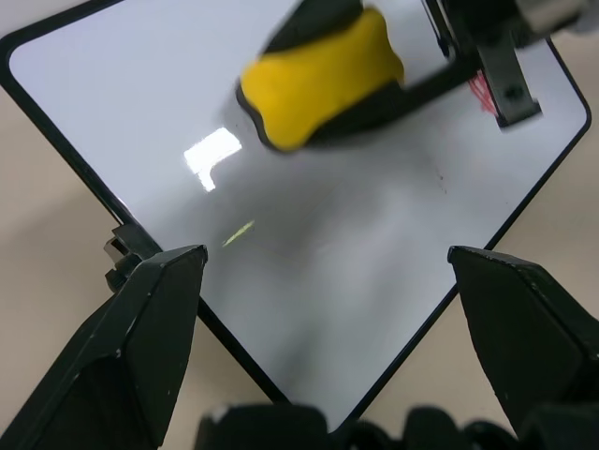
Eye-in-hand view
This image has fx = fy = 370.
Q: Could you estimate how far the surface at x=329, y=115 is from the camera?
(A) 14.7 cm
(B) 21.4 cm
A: A
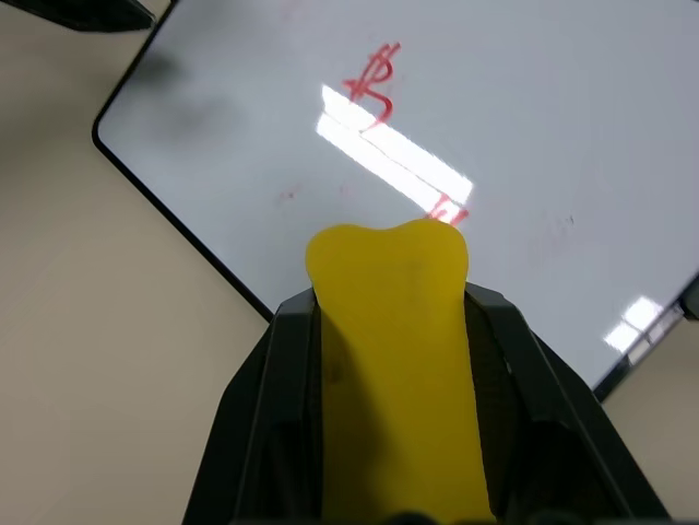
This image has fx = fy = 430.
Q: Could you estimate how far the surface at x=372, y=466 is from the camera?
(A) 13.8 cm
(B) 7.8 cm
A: B
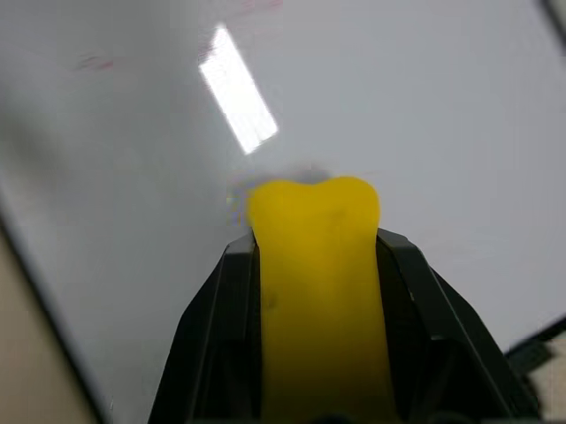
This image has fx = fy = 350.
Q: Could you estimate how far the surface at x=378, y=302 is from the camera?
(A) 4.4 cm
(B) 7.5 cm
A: B
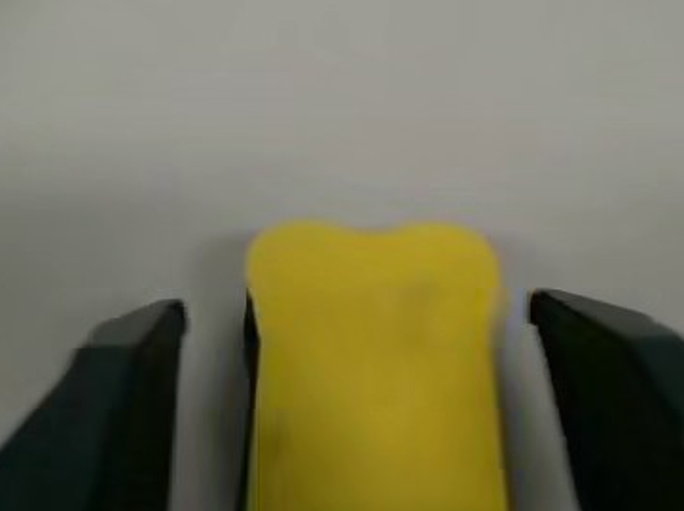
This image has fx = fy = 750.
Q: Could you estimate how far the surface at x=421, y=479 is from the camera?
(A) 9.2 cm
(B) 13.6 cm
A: A
